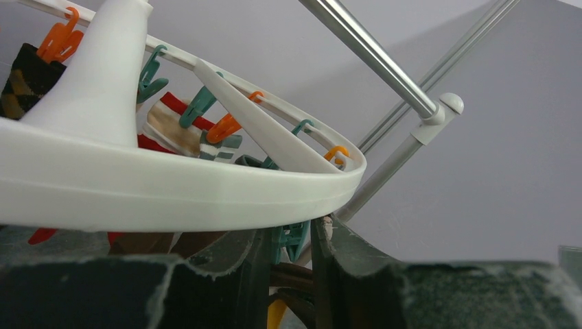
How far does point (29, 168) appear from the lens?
0.06 m

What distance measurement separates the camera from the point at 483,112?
2.317ft

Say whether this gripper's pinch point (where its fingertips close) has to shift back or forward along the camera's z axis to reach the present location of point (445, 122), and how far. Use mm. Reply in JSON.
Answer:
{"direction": "forward", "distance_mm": 187}

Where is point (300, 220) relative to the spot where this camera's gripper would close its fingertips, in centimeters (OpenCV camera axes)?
(0.4, 0.1, -4.4)

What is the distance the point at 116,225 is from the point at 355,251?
6.0 centimetres

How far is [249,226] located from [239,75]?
1.694 ft

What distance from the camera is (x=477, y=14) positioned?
2.390ft

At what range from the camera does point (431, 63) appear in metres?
0.78

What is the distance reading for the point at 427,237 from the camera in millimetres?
710

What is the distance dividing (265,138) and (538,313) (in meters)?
0.15

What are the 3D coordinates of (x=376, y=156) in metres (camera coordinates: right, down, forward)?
(0.230, -0.026, 0.846)

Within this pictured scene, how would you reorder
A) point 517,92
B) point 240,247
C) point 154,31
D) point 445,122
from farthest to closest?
point 517,92 > point 154,31 > point 445,122 > point 240,247

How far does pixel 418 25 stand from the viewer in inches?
26.70

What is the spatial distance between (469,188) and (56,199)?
2.517 ft

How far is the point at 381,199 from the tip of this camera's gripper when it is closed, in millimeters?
704

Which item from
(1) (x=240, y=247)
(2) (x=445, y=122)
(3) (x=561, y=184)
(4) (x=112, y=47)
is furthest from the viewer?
(3) (x=561, y=184)

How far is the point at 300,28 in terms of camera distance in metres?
0.55

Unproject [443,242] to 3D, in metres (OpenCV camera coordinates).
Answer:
(0.344, 0.180, 0.685)

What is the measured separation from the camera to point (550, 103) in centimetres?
62.8

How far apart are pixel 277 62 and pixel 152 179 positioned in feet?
1.80

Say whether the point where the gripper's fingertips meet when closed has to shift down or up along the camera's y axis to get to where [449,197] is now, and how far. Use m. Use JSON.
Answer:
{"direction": "down", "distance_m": 0.058}

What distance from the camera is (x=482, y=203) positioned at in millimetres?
656

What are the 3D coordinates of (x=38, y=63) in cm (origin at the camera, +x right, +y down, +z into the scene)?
(-25.3, -10.0, 28.8)

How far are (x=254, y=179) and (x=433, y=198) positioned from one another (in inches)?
28.86

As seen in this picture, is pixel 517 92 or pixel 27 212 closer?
pixel 27 212

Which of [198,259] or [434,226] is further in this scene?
[434,226]

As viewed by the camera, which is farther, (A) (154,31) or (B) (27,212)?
(A) (154,31)
